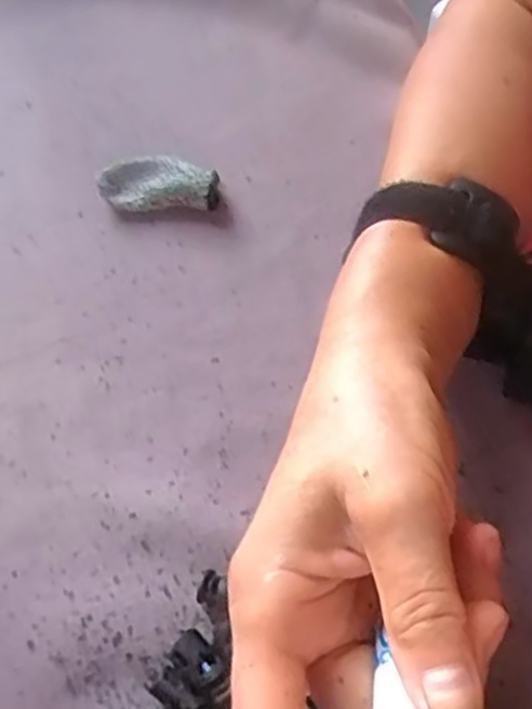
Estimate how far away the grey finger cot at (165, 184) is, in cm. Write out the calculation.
Edges: (97, 187), (220, 181)
Real size ≈ 5.9 cm
Size in the image = sqrt((220 - 97)^2 + (187 - 181)^2) = 123 px
Focal length ≈ 780 px
Distance from the camera = focal length * real size / size in the image = 780 * 5.9 / 123 = 37.4 cm
